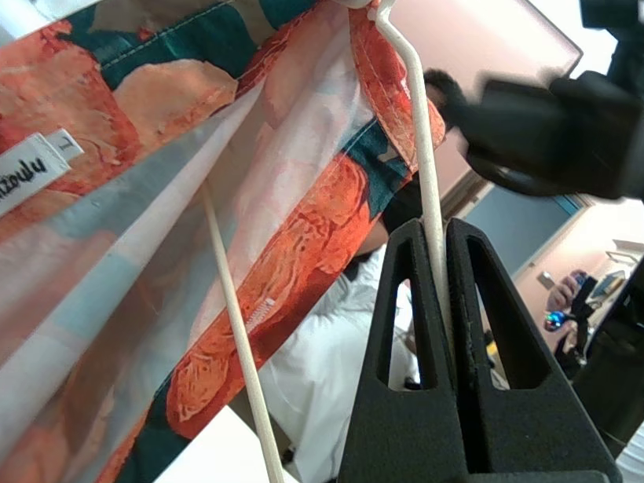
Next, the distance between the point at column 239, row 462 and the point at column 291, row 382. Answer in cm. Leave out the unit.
62.0
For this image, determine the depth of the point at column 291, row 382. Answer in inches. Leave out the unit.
51.3
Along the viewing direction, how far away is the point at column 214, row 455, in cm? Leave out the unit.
67.0
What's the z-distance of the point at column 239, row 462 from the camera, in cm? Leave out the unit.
68.8
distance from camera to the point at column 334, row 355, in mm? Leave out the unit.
1334
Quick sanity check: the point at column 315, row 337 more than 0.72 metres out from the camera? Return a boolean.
true
